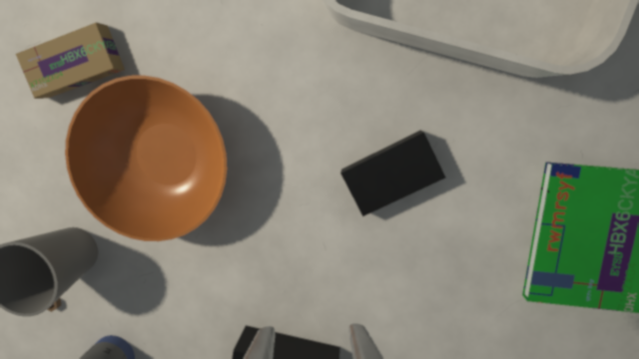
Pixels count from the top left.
What is the distance between the camera and the box at pixel (392, 173)?
A) 429mm
B) 139mm
C) 244mm
Answer: A)
What distance separates the bowl at pixel (146, 158) from the camera?
A) 1001mm
B) 224mm
C) 474mm
Answer: C)
Depth to the point at (394, 136), please.
A) 449mm
B) 1173mm
C) 725mm
Answer: A)
Depth reading at the point at (475, 193)?
A) 452mm
B) 198mm
C) 131mm
D) 299mm
Answer: A)
camera to the cup at pixel (34, 274) distance pls
A) 283mm
B) 475mm
Answer: B)
Find the depth of the point at (507, 88).
A) 791mm
B) 430mm
Answer: B)
Need depth of the point at (86, 158) from the camera.
A) 448mm
B) 198mm
C) 297mm
Answer: A)
How far does the point at (318, 322) lie from the point of view of this shot?
A) 496mm
B) 104mm
C) 47mm
D) 227mm
Answer: A)
